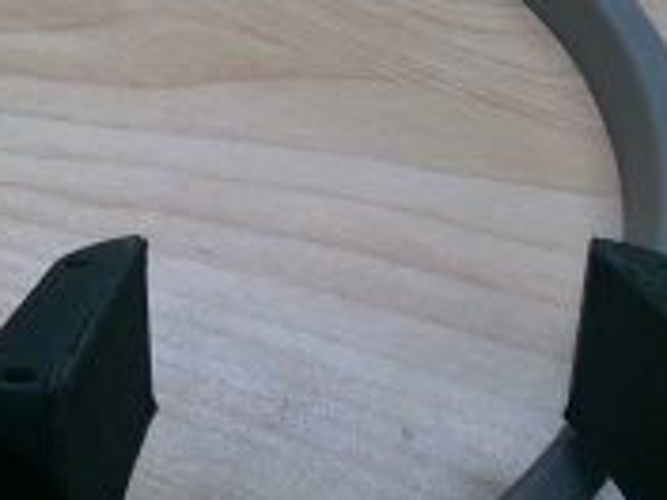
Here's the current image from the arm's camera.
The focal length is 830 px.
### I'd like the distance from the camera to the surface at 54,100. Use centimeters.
Roughly 16.4 cm

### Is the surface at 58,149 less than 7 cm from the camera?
No

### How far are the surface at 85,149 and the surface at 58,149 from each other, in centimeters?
Roughly 0.5 cm

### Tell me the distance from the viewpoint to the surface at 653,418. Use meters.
Roughly 0.081 m

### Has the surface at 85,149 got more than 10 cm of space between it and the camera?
Yes

